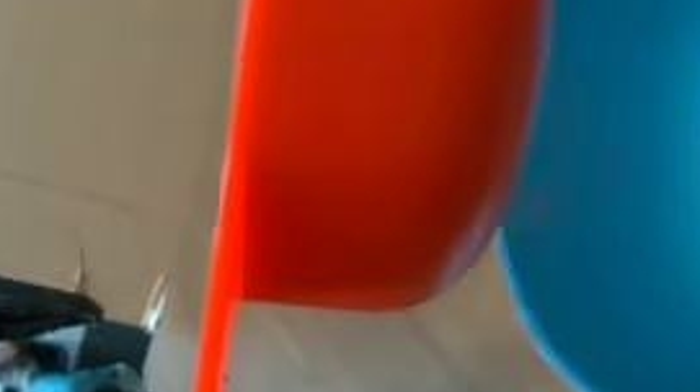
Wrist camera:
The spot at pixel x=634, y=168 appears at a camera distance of 27 cm.
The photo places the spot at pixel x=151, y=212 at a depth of 99 cm.
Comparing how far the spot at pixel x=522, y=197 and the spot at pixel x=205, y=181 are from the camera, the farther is the spot at pixel x=205, y=181.
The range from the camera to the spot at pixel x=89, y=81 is 91 cm.
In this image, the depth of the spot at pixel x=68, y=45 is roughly 89 cm.
